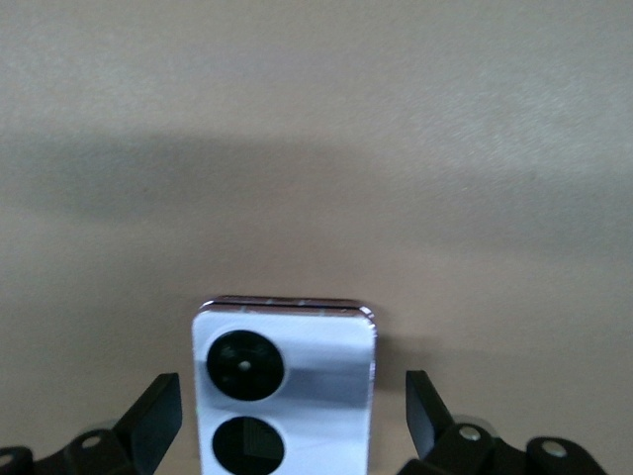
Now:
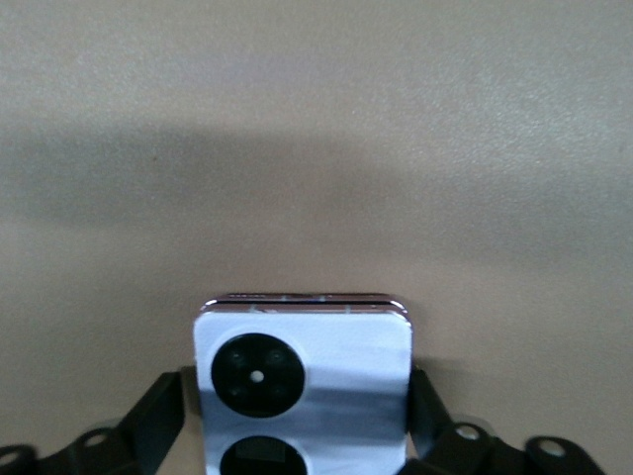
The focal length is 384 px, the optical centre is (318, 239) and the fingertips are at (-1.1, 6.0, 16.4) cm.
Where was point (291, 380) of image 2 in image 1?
[273, 370]
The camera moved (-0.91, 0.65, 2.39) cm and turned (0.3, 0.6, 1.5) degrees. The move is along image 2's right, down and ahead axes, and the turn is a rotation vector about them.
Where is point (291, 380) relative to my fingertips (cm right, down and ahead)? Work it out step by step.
Match in image 1: (273, 370)
Lens distortion: small
Without the rotation = (273, 370) rotated by (-0.3, -0.6, -1.5) degrees = (272, 374)
Disparity in x = 272 − 291 = -19 px
Pixels from centre = 272 − 318 = -46 px
Depth = (focal length × move right − pixels from centre × move ahead) / disparity = (384 × (-0.91) − (-46) × 2.39) / (-19) = (-349.44 − (-109.94)) / (-19) = -239.5 / (-19) = 12.6 cm
Right of the camera = (x − centre x) × depth / focal length = (291 − 318) × 12.6 / 384 = -0.9 cm
Down from the camera = (y − centre y) × depth / focal length = (380 − 239) × 12.6 / 384 = 4.6 cm
From the fingertips = (right, down, depth) − fingertips = (-0.9, 4.6, 12.6) − (-1.1, 6.0, 16.4) = (0.2, -1.4, -3.8) cm
Is that point where the fingertips would close? maybe
